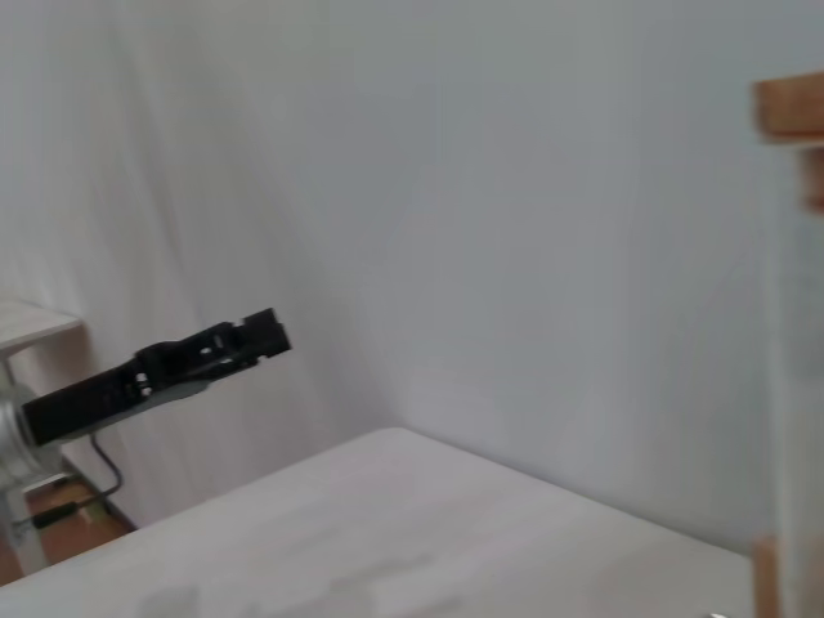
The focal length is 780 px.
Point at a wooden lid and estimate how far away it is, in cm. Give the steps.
Location: (791, 102)
Edge pixels: (789, 77), (789, 142)
Span in the image = 142 - 77 = 65 px
Real span ≈ 1.5 cm
Distance from the camera = focal length × real span / span in the image = 780 × 1.5 / 65 = 18.0 cm
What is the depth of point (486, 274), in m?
0.72
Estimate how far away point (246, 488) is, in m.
0.85
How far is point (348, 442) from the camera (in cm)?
91.6
